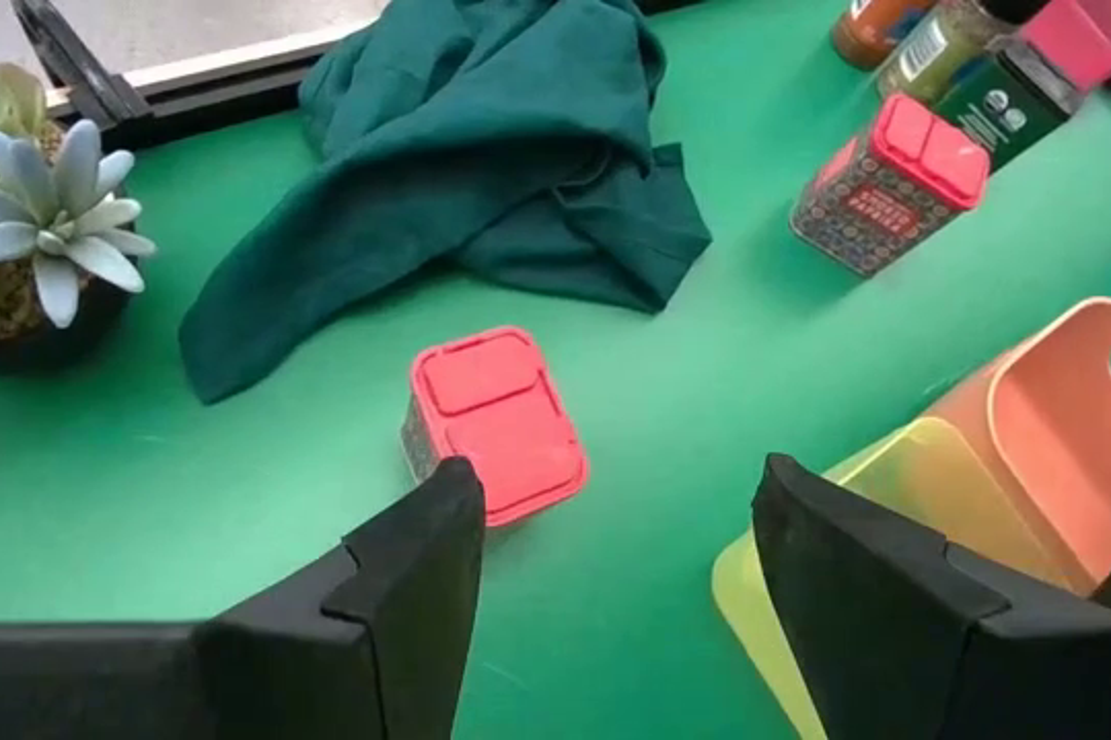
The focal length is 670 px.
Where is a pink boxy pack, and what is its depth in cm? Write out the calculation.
Pixel: (492, 424)
Opposite edges: (451, 342), (522, 519)
Size in pixels = √((522 − 451)² + (519 − 342)²) = 191 px
Real size ≈ 6.9 cm
Distance from the camera = focal length × real size ÷ size in pixels = 670 × 6.9 ÷ 191 = 24.2 cm
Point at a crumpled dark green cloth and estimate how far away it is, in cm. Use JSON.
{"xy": [488, 165], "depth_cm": 31.2}
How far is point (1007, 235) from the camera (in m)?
0.47
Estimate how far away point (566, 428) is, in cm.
24.6
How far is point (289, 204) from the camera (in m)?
0.27
